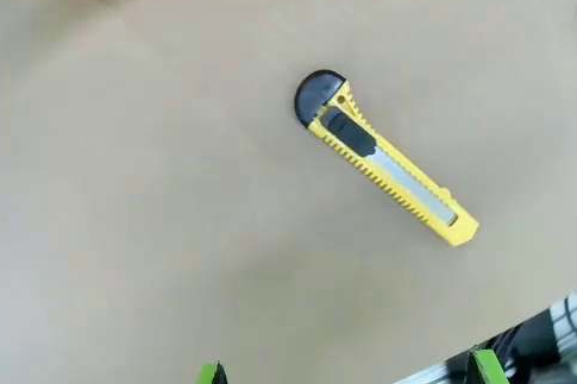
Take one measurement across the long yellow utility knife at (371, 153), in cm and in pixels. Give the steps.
Real size ≈ 14.2 cm
Edges: (303, 80), (456, 245)
Size in pixels = √((456 − 303)² + (245 − 80)²) = 225 px
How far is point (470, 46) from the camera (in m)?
0.249
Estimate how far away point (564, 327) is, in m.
0.470
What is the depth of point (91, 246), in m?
0.268
